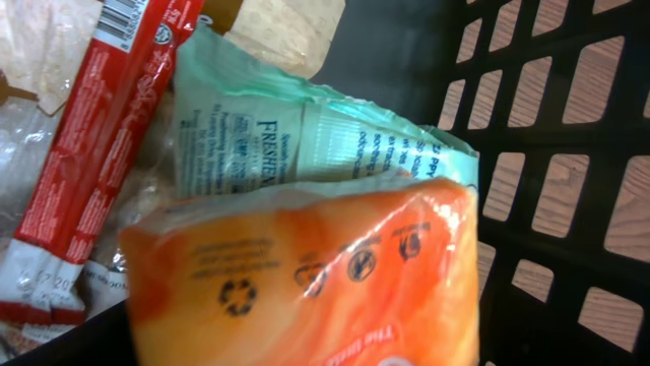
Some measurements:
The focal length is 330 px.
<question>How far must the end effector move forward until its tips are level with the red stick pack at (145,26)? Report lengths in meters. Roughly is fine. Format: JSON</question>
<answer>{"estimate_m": 0.07}</answer>
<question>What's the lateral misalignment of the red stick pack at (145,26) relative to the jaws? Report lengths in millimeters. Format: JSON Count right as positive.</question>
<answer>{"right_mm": -70}</answer>
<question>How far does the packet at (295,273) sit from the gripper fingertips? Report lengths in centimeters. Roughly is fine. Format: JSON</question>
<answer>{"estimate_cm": 5}</answer>
